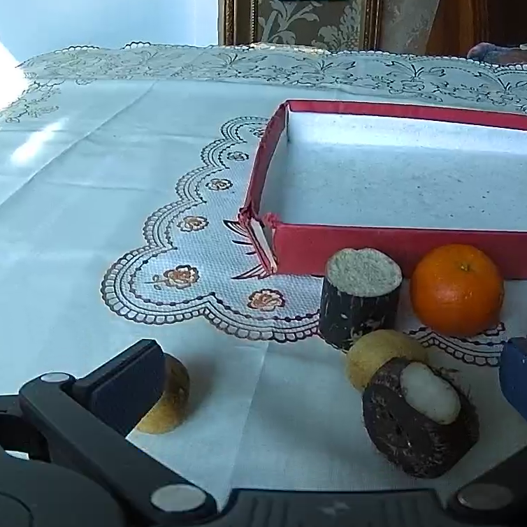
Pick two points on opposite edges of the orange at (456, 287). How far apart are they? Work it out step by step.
True size ~ 4.1 cm
Opposite edges: (456, 244), (456, 336)
Size in pixels = 336 - 244 = 92 px
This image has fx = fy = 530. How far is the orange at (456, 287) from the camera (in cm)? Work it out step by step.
Depth = focal length * true size / size in pixels = 530 * 4.1 / 92 = 23.6 cm
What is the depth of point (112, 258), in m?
0.263
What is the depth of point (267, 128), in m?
0.345
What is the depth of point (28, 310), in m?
0.218
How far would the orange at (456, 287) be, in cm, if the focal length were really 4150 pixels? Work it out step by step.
Depth = focal length * true size / size in pixels = 4150 * 4.1 / 92 = 184.9 cm
